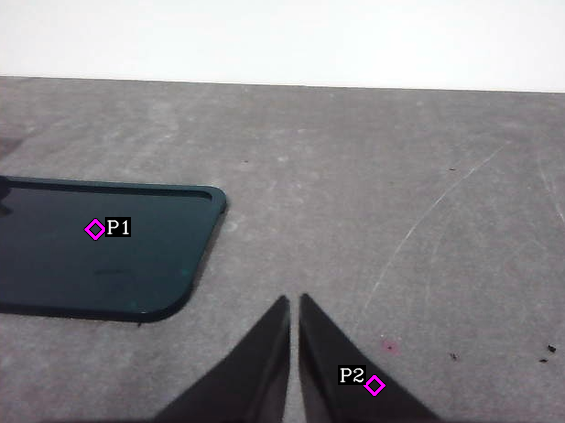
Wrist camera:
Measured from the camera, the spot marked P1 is 36cm away.
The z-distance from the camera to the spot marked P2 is 8cm.
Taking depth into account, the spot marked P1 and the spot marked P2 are 33cm apart.
